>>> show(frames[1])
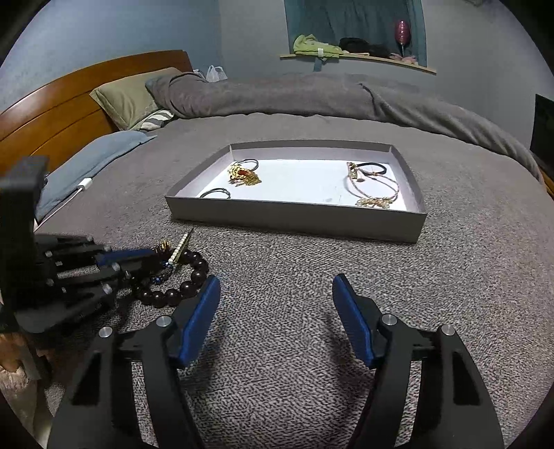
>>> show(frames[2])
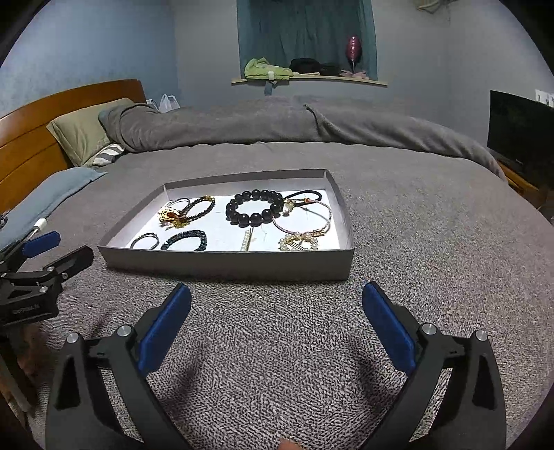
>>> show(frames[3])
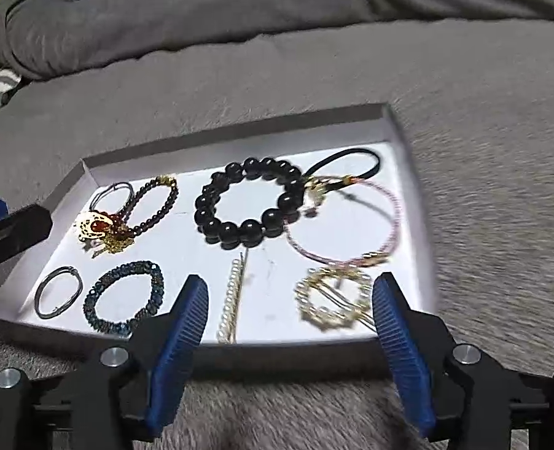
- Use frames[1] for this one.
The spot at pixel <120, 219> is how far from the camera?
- Maybe 27.7 cm.
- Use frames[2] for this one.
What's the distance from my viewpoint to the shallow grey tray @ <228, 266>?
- About 17.9 cm.
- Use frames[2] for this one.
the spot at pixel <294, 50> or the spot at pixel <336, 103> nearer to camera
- I'd say the spot at pixel <336, 103>.
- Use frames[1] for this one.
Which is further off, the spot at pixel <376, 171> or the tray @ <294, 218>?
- The spot at pixel <376, 171> is the more distant one.
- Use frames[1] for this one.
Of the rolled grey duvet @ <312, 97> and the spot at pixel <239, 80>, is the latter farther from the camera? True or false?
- True.
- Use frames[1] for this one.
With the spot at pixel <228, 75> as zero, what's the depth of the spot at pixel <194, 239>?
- Looks like -172.4 cm.
